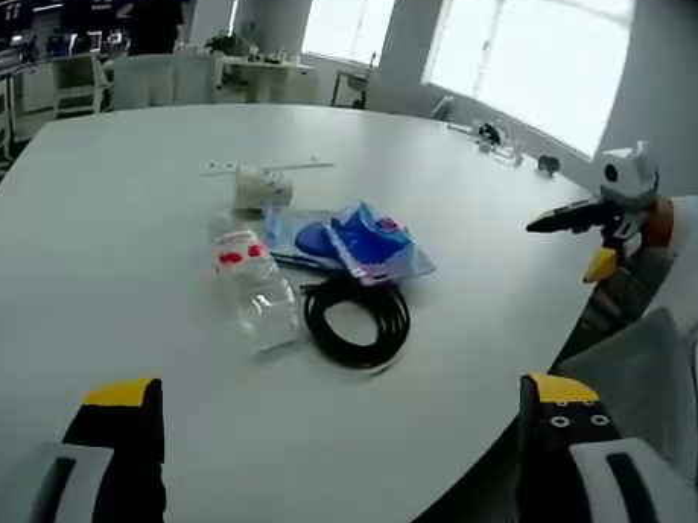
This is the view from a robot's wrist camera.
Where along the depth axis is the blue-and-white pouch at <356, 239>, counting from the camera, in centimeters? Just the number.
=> 40.3
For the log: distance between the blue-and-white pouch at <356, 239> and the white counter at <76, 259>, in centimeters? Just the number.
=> 36.0
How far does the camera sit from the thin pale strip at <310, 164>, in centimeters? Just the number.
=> 65.8
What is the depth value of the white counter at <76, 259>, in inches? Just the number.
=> 11.2
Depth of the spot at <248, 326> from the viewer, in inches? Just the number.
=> 11.1
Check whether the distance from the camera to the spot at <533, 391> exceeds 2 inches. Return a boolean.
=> True
